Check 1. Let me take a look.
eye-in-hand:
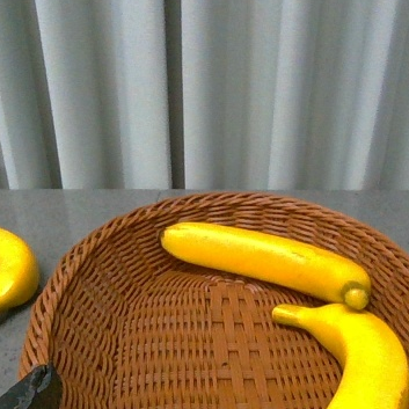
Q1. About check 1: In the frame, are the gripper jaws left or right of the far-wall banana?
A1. left

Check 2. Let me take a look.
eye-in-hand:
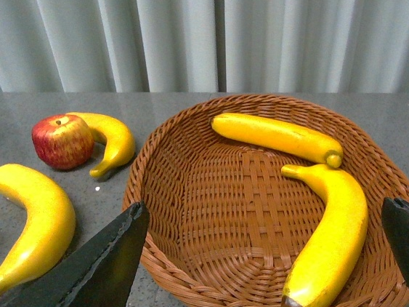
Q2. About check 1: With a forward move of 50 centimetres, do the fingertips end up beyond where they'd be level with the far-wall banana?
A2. Yes

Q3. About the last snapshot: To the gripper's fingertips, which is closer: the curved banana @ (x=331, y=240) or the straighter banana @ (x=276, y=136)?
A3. curved banana

